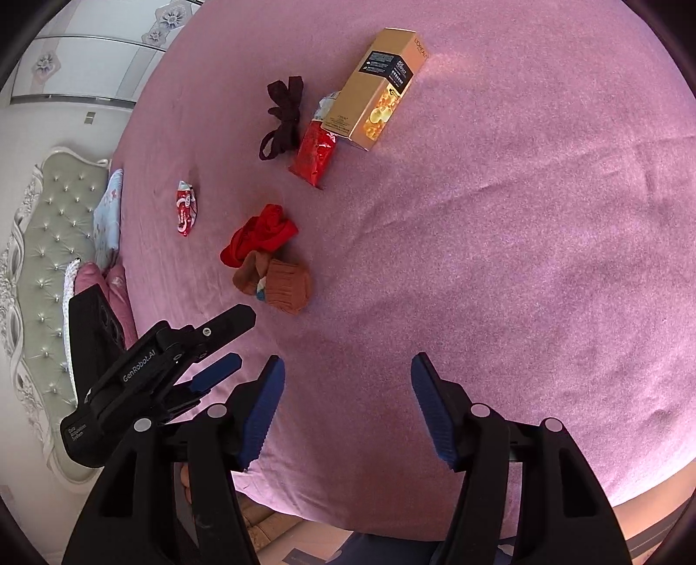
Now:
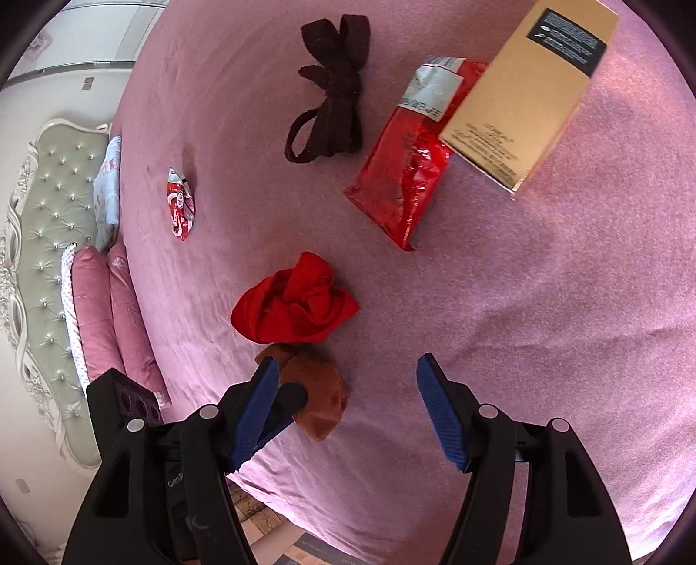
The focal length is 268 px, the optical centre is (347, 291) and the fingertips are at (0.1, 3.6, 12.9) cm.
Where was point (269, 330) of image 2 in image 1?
[244, 248]
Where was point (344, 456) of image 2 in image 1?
[299, 374]
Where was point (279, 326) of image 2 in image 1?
[251, 244]
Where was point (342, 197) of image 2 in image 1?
[288, 172]
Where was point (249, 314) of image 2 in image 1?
[232, 245]
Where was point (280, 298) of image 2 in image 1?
[252, 230]
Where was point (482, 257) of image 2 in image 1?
[356, 182]
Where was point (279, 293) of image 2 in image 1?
[251, 228]
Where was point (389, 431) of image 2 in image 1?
[326, 328]
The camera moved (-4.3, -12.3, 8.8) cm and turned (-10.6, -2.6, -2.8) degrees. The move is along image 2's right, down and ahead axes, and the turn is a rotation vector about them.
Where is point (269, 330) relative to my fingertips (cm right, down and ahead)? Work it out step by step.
In image 1: (244, 248)
Lens distortion: small
Without the rotation = (244, 248) rotated by (10.6, 2.6, 2.8) degrees = (257, 191)
Shift in y = 191 - 330 = -139 px
Pixels from centre = 191 - 291 = -100 px
Depth = (focal length × move down - pixels from centre × move ahead) / shift = (268 × (-12.3) - (-100) × 8.8) / (-139) = (-3296.4 - (-880)) / (-139) = -2416.4 / (-139) = 17.4 cm
Right of the camera ≈ -5.3 cm
Down from the camera ≈ 2.6 cm
From the fingertips = (right, down, depth) - fingertips = (-5.3, 2.6, 17.4) - (0.1, 3.6, 12.9) = (-5.4, -1.0, 4.5) cm
Is that point where the fingertips would close? no
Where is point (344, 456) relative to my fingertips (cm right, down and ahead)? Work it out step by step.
In image 1: (299, 374)
Lens distortion: too large to triangulate
Depth ≈ 22.0 cm
Right of the camera ≈ -0.2 cm
Down from the camera ≈ 15.7 cm
From the fingertips = (right, down, depth) - fingertips = (-0.2, 15.7, 22.0) - (0.1, 3.6, 12.9) = (-0.3, 12.1, 9.1) cm
Is that point where the fingertips would close? no
